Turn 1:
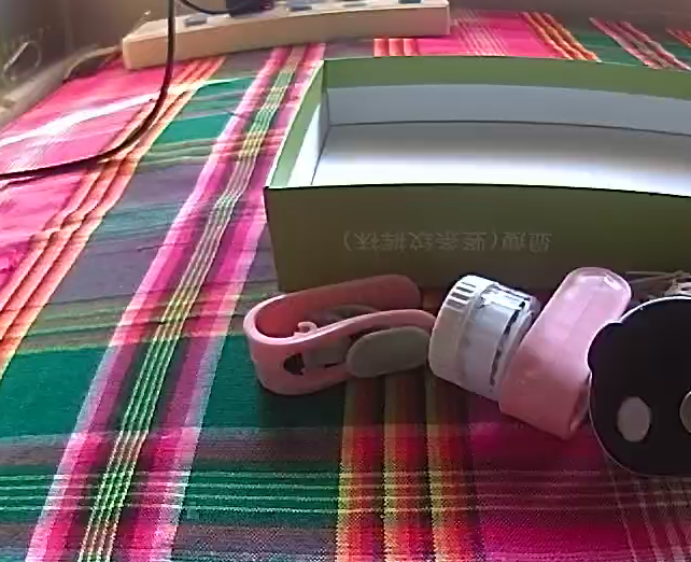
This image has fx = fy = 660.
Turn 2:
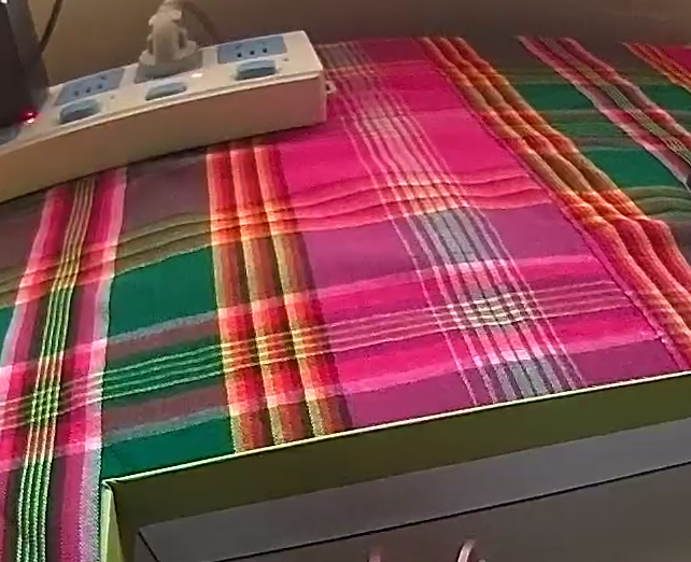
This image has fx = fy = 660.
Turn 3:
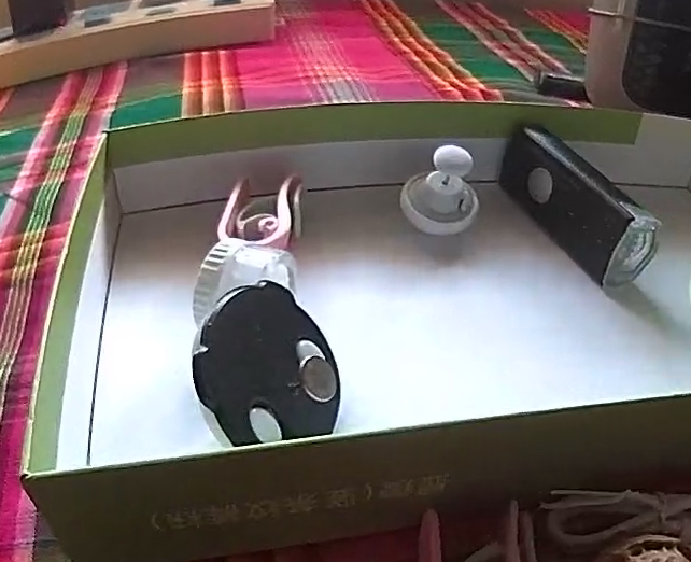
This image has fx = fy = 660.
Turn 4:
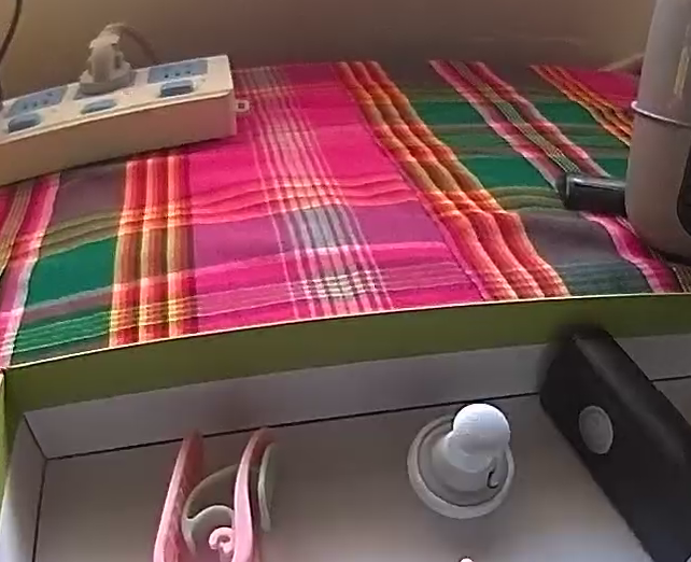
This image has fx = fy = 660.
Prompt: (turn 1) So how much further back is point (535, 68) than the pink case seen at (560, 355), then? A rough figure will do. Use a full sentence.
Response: The depth of point (535, 68) exceeds that of the pink case seen at (560, 355) by 15 cm.

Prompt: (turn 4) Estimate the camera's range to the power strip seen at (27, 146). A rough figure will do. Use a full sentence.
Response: In camera coordinates, the power strip seen at (27, 146) has a depth of 31 cm.

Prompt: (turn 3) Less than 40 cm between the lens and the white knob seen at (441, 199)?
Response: yes

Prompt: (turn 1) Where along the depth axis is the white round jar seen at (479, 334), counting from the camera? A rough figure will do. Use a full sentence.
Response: The scene depth at the white round jar seen at (479, 334) is 15 cm.

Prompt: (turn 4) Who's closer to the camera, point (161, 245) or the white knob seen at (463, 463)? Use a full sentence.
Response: Of point (161, 245) and the white knob seen at (463, 463), the one in front from the camera's view is the white knob seen at (463, 463).

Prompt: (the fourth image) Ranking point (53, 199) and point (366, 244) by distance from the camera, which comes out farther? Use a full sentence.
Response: Between point (366, 244) and point (53, 199), the one that lies farther from the camera is point (53, 199).

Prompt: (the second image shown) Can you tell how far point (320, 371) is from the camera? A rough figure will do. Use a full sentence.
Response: In camera coordinates, point (320, 371) has a depth of 18 cm.

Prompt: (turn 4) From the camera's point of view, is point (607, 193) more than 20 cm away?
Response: yes

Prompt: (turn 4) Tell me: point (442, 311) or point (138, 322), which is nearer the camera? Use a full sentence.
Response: Of the two, point (442, 311) and point (138, 322), the one nearest the camera is point (442, 311).

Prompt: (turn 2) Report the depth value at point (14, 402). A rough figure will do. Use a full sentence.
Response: The distance from the camera to point (14, 402) comes out to 18 cm.

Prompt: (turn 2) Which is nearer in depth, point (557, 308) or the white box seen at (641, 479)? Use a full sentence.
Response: Out of point (557, 308) and the white box seen at (641, 479), closest to the camera is the white box seen at (641, 479).

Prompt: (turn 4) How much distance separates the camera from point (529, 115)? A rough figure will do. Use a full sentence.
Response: The estimated depth of point (529, 115) from the camera is 37 cm.

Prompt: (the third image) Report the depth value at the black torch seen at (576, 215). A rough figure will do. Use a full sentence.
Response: The photo places the black torch seen at (576, 215) at a depth of 21 cm.

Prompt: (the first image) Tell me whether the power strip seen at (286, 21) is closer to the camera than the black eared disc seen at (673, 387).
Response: no

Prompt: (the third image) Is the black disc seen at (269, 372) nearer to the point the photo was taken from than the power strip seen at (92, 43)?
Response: yes

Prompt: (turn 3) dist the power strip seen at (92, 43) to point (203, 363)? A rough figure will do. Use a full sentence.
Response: The vector from the power strip seen at (92, 43) to point (203, 363) has a length of 33 cm.

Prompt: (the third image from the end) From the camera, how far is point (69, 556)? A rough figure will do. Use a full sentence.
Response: The distance from the camera to point (69, 556) comes out to 14 cm.

